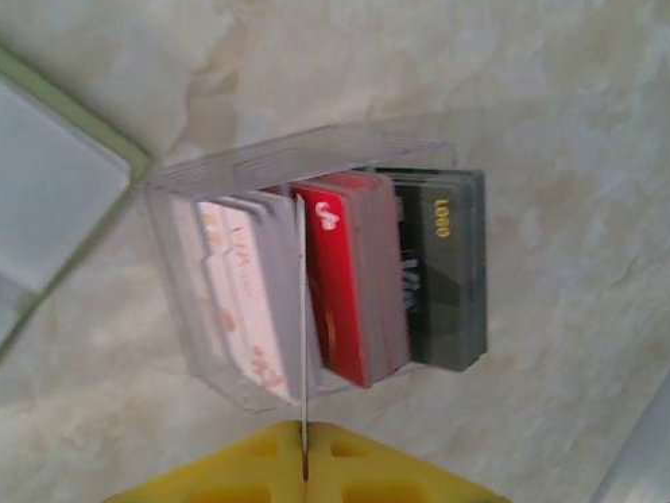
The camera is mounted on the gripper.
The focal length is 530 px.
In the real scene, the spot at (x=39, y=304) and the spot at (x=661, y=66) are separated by 363 mm, point to point.
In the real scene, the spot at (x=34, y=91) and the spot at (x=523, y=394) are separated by 349 mm, point to point.
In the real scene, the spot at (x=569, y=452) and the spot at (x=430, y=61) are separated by 336 mm, point to point.
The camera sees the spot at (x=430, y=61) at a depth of 259 mm.
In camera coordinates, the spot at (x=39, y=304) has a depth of 219 mm.
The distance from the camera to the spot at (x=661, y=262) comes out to 395 mm.
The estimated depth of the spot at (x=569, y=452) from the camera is 432 mm.
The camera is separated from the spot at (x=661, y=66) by 326 mm.
